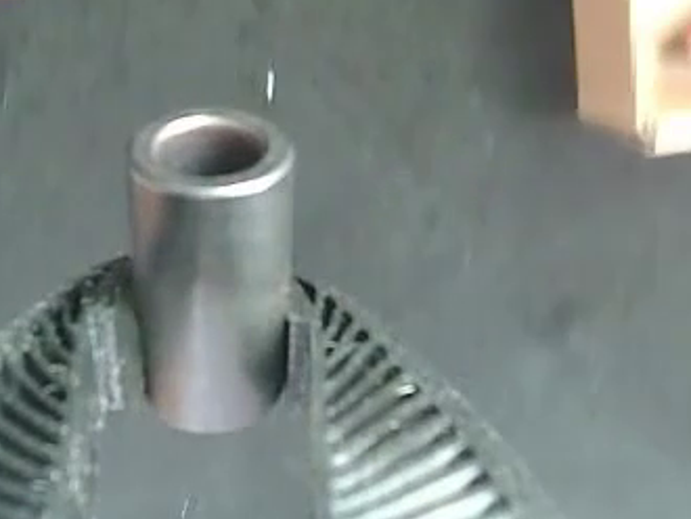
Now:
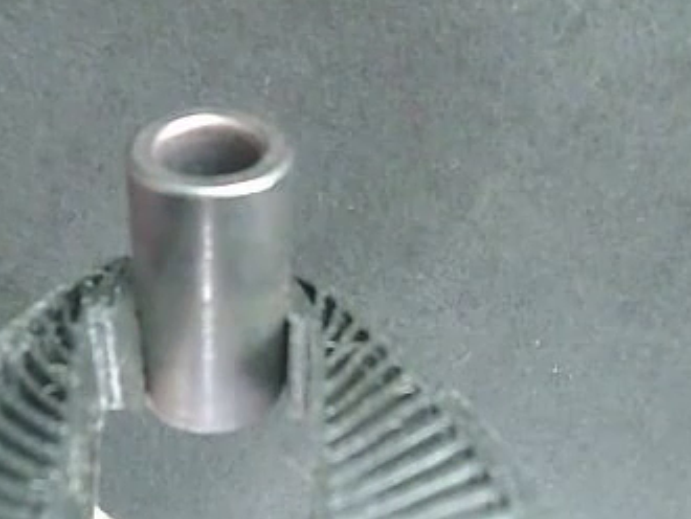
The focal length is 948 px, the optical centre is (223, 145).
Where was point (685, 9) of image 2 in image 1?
[590, 431]
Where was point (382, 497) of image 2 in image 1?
moved
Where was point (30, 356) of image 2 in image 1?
on the gripper
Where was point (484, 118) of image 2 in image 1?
hidden
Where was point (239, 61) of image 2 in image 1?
hidden
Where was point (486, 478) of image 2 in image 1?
on the gripper
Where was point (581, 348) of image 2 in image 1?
out of view
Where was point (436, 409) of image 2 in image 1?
on the gripper
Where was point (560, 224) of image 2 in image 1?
out of view
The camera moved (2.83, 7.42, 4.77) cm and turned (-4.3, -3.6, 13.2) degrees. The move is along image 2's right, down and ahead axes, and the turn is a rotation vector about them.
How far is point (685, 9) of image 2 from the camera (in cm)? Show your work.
Same point in image 1: (590, 431)
Lens distortion: small
Without the rotation = (590, 431) rotated by (4.3, 3.6, -13.2) degrees = (702, 264)
Disparity in y = 264 - 9 = 255 px
Pixels from centre = 264 - 145 = 119 px
Depth = (focal length · move down - pixels from centre · move ahead) / disparity = (948 · 7.42 - 119 · 4.77) / 255 = (7034.16 - 567.63) / 255 = 6466.53 / 255 = 25.4 cm
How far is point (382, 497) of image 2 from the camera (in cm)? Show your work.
Same point in image 1: it moved, so can't triangulate
Depth by eye ≈ 9.0 cm
